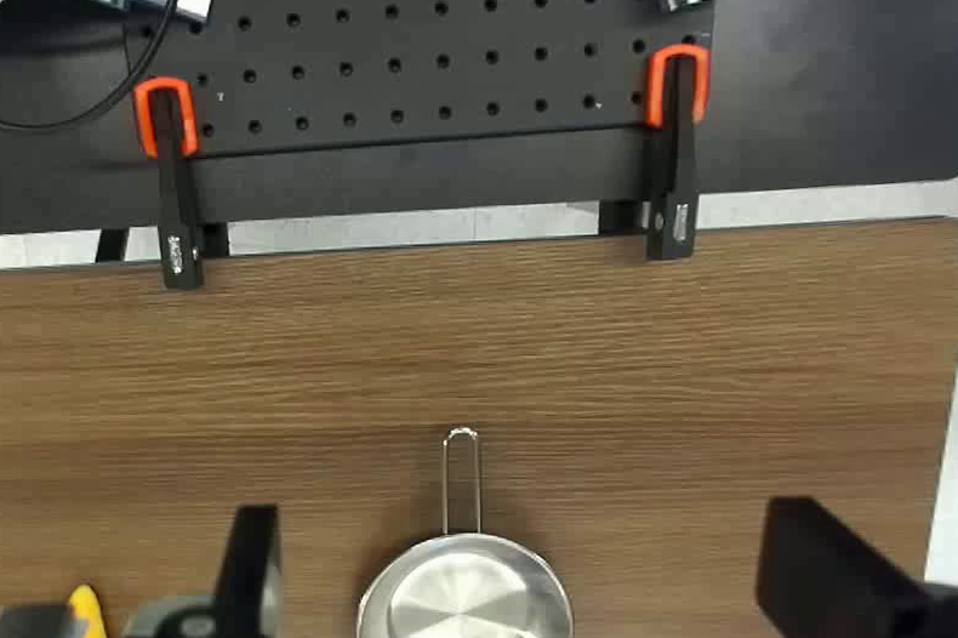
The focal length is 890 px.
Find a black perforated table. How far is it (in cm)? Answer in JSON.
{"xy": [397, 102], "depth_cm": 46.4}
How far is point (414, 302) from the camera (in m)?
0.518
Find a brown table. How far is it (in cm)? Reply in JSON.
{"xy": [662, 358], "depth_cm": 52.9}
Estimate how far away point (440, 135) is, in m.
0.469
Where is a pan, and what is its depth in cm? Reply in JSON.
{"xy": [465, 619], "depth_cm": 58.3}
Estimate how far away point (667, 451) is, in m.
0.550
